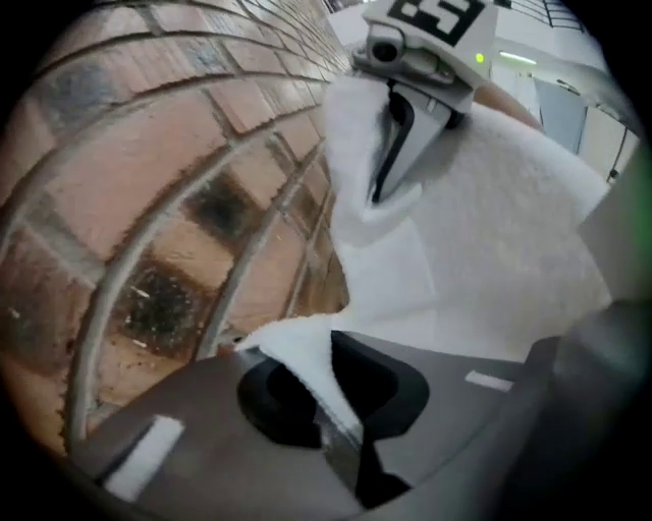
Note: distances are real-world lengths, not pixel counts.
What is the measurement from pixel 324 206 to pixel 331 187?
5.6cm

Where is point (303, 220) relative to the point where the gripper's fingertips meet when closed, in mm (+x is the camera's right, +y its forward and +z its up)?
(-36, 65, 99)

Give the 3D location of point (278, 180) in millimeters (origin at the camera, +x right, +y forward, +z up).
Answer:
(-47, 138, 78)

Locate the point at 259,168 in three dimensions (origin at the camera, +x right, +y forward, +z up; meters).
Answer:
(-0.058, 0.115, 0.079)

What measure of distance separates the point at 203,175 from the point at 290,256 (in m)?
0.102

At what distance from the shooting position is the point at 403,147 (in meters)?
0.099

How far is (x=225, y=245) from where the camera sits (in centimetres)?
9.0

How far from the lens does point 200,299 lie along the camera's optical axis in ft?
0.236

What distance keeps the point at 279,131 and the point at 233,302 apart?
0.175 meters

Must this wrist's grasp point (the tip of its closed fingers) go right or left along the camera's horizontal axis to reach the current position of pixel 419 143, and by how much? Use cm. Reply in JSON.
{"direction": "right", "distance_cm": 6.4}

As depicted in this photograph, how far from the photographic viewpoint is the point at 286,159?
14.9 centimetres

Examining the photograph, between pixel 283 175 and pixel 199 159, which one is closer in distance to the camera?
pixel 199 159

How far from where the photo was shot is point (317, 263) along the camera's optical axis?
0.662 ft

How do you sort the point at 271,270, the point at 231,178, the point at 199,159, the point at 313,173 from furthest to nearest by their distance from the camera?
the point at 313,173
the point at 271,270
the point at 231,178
the point at 199,159

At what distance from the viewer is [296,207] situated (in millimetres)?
165

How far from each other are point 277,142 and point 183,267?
0.482 feet

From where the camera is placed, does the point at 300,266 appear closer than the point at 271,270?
No

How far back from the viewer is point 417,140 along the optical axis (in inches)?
3.61

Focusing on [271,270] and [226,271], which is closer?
[226,271]

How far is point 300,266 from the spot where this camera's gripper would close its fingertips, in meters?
0.081

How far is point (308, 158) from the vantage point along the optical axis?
0.191 meters

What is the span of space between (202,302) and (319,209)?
0.183m

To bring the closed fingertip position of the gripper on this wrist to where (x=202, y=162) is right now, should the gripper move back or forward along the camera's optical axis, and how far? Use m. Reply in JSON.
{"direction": "back", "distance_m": 0.039}

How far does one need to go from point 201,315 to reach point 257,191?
0.327 ft

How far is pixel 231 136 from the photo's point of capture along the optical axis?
0.286 ft

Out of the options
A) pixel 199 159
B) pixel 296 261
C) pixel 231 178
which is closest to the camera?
pixel 199 159

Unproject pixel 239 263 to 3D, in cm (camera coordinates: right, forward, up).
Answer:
(-6.1, 10.0, -0.3)
